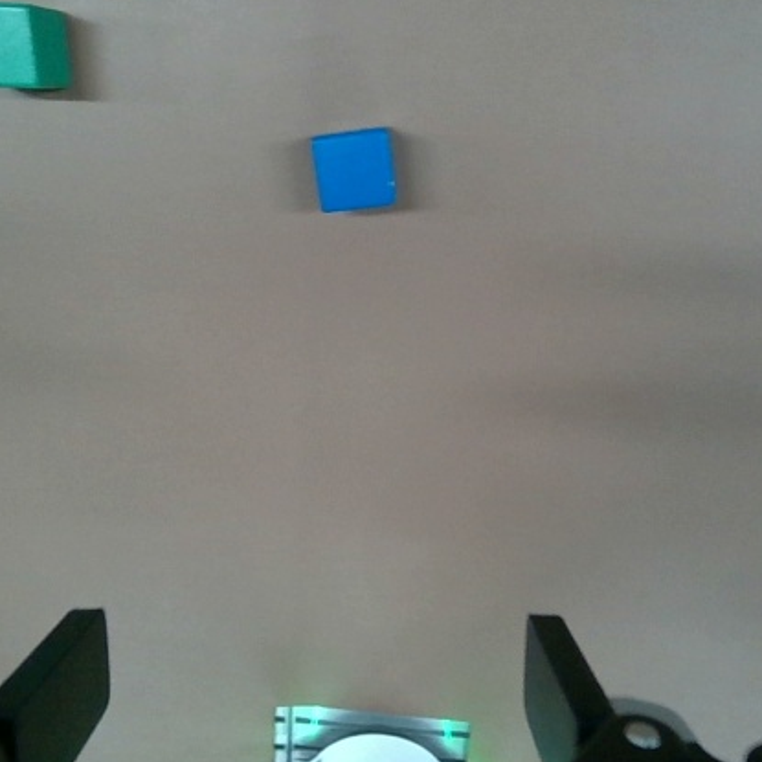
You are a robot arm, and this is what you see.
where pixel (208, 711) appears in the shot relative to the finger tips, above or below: below
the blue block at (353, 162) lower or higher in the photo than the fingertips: higher
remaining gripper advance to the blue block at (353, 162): 323 mm
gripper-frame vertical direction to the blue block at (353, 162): up
